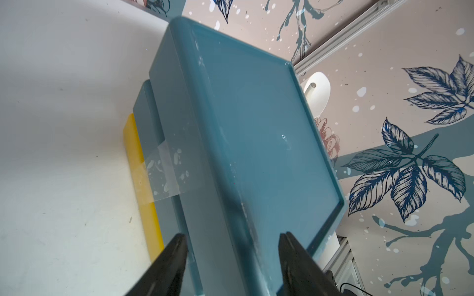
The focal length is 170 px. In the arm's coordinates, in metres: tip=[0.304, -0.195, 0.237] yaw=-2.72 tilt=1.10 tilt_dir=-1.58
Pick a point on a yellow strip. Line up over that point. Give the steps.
Yellow strip: at (153, 237)
Spot straight below the gripper: (218, 238)
Gap right in the picture ≈ 0.008 m, ignoring height (the point only appears left of the landing spot because of the viewpoint)
Gap up in the picture ≈ -0.001 m
Picture right, in the arm's axes = (cos(yaw), sin(yaw)) = (cos(-2.72), sin(-2.72)) = (-0.912, -0.409)
Picture up, in the arm's axes = (-sin(yaw), cos(yaw)) = (0.409, -0.912)
Move = gap right × picture right + gap up × picture up = 0.008 × (-0.912, -0.409) + (-0.001) × (0.409, -0.912) = (-0.008, -0.002) m
Target = tip + move = (0.304, -0.195) + (-0.008, -0.002) = (0.296, -0.197) m
Distance to move = √((-0.008)² + (-0.002)²) = 0.008 m
Lined up to begin with (within 0.02 m)? 0.008 < 0.02, so yes
